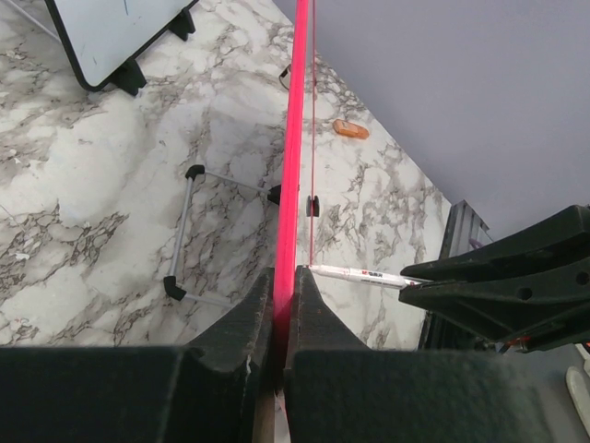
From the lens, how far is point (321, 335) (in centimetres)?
8.3

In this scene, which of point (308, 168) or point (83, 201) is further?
point (308, 168)

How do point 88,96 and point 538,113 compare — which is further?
point 538,113

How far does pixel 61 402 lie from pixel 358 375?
24mm

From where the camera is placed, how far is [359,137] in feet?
2.34

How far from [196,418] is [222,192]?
43.2 centimetres

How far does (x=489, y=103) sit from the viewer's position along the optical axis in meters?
0.73

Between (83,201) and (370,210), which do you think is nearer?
(83,201)

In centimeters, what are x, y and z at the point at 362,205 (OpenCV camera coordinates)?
(10.7, -2.5, 62.5)

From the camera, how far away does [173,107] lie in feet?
1.56

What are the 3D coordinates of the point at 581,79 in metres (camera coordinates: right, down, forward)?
(0.481, -0.238, 0.651)

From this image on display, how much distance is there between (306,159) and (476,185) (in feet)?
1.42

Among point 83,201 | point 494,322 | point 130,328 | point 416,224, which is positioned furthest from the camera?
point 416,224

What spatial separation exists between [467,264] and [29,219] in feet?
1.10

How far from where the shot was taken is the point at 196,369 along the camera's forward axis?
3.8 centimetres

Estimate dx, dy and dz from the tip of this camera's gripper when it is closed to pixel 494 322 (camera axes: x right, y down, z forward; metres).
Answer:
(0.142, 0.050, 0.123)

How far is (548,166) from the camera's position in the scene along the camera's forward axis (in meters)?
0.75

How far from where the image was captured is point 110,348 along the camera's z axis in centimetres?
3.5

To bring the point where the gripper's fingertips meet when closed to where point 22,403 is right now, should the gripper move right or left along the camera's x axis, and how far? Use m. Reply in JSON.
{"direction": "left", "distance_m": 0.019}

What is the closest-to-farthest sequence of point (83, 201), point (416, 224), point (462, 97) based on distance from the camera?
point (83, 201) < point (416, 224) < point (462, 97)

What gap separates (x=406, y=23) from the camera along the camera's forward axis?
0.72 m

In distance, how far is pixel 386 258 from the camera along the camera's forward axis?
0.59 m

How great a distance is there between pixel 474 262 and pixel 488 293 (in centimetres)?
2.5

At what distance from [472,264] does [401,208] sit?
1.435 feet

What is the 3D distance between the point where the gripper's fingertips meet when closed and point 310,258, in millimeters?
341

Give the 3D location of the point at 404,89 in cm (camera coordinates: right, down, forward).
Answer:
(21.6, -25.9, 78.1)

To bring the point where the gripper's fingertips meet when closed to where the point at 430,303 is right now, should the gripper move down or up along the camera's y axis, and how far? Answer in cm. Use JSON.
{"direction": "down", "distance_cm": 3.8}
